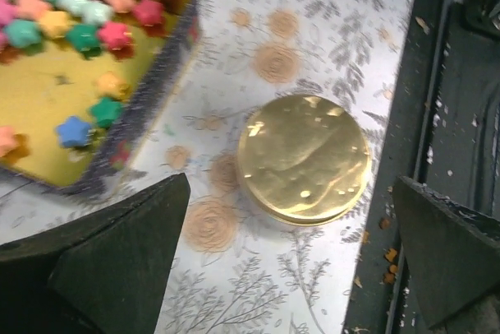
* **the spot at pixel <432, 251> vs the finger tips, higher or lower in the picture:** lower
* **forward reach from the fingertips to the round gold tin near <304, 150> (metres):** 0.055
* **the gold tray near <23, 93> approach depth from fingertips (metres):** 0.116
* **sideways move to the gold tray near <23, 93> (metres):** 0.203 to the left
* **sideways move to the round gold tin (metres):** 0.009 to the right
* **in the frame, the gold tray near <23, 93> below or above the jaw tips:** above
